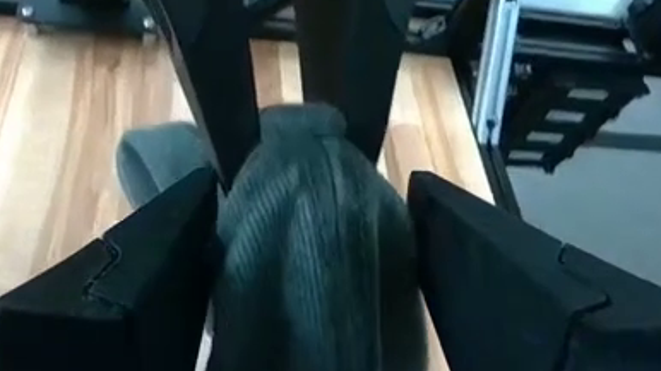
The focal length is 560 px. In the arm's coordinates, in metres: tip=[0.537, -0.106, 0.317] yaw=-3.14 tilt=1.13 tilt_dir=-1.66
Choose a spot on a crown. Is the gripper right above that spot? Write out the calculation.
Crown: pixel (302, 267)
Spot straight below the gripper: (315, 205)
Offset right in the image ~ -0.007 m
Offset up in the image ~ -0.021 m
Image right, in the arm's axes = (cos(yaw), sin(yaw)) = (cos(-3.14), sin(-3.14)) = (-1.000, -0.002)
Image up, in the arm's axes = (-sin(yaw), cos(yaw)) = (0.002, -1.000)
Move = offset right * image right + offset up * image up = -0.007 * (-1.000, -0.002) + (-0.021) * (0.002, -1.000) = (0.007, 0.021) m
New position = tip + move = (0.537, -0.106) + (0.007, 0.021) = (0.544, -0.085) m
Distance to move = sqrt(0.007**2 + 0.021**2) = 0.022 m
Lined up (within 0.02 m)? 0.022 >= 0.02, so no
